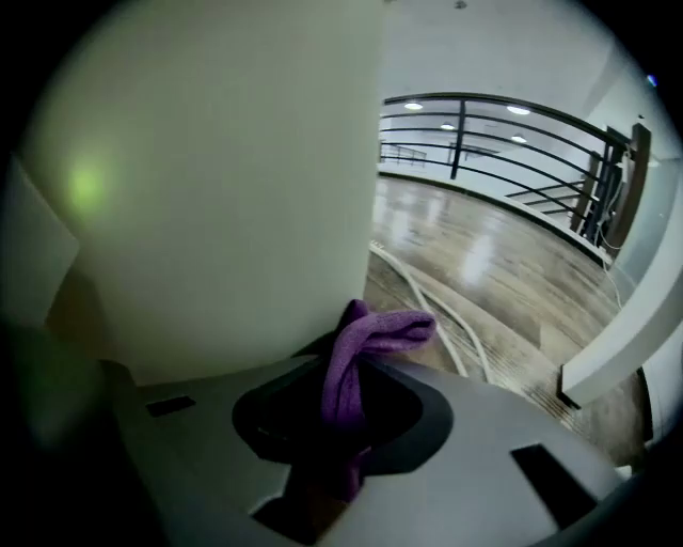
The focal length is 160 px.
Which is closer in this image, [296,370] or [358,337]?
[296,370]

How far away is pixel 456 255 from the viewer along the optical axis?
0.339 meters

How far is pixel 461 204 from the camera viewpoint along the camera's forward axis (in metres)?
0.906

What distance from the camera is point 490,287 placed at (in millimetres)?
248

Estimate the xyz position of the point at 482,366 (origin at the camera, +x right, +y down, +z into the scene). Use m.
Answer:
(0.162, 0.107, 0.138)

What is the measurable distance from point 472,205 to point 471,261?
38.41 inches

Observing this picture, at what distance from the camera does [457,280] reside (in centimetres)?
26.7

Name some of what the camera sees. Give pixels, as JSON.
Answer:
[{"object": "purple cloth", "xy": [363, 343]}, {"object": "trash bin", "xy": [204, 183]}]

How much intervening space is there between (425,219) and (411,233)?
18.7 cm

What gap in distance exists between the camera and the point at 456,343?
16.8 cm

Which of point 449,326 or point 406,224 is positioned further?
point 406,224

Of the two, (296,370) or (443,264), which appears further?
(443,264)

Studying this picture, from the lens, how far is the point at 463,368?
5.57 inches

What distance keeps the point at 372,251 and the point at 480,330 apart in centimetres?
23.8

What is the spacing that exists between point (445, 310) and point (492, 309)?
0.315 ft

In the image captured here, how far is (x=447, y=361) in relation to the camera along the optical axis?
151mm

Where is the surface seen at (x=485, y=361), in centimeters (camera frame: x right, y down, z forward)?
(16.8, 10.3, 14.2)

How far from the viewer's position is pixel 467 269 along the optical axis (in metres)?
0.295
